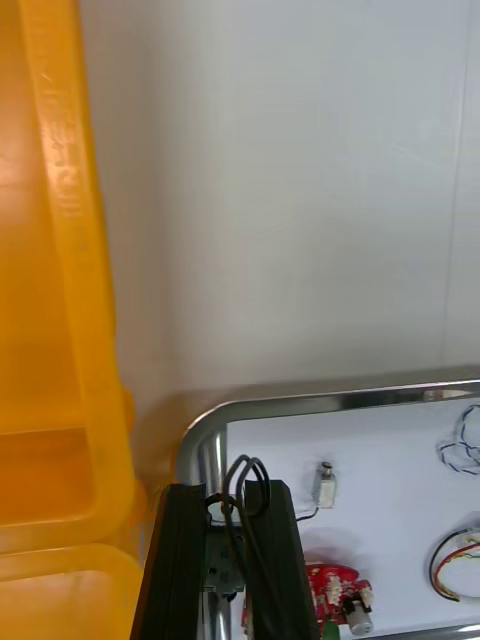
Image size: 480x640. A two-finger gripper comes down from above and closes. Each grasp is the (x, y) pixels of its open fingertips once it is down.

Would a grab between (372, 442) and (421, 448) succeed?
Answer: No

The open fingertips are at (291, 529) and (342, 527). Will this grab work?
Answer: No

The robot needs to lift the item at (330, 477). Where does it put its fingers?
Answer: [[298, 482], [346, 482]]

